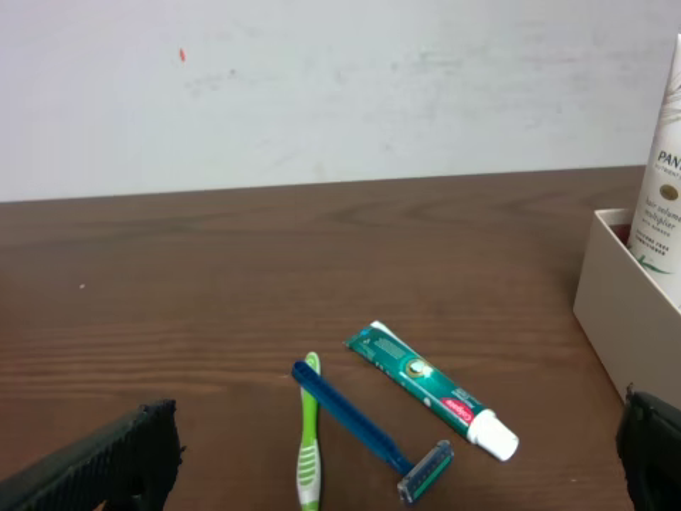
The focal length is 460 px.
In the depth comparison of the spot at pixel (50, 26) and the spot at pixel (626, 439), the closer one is the spot at pixel (626, 439).
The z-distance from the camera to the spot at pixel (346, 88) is 55.1 centimetres.
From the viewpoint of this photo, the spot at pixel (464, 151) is 58.6 centimetres away.
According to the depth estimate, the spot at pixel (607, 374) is 29.4 centimetres from the camera.
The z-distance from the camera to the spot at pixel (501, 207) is 51.7 centimetres.
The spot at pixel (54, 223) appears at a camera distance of 58.9 centimetres.
